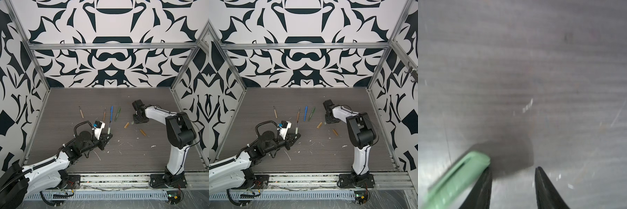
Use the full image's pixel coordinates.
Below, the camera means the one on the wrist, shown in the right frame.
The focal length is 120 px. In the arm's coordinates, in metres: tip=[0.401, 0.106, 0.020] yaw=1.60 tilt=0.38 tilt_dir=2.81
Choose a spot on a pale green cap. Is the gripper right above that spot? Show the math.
Pale green cap: pixel (461, 173)
Where the gripper would land: (511, 167)
Offset right in the picture ≈ -0.040 m
Offset up in the picture ≈ 0.001 m
Picture right, in the arm's axes = (cos(yaw), sin(yaw)) = (cos(1.60), sin(1.60)) = (-0.029, 1.000)
Picture up, in the arm's axes = (-sin(yaw), cos(yaw)) = (-1.000, -0.029)
Move = offset right × picture right + offset up × picture up = -0.040 × (-0.029, 1.000) + 0.001 × (-1.000, -0.029) = (0.000, -0.040) m
New position = tip + move = (0.401, 0.106) + (0.000, -0.040) = (0.401, 0.066) m
Length of the move = √(0.000² + (-0.040)²) = 0.040 m
Lined up (within 0.02 m)? 0.040 ≥ 0.02, so no
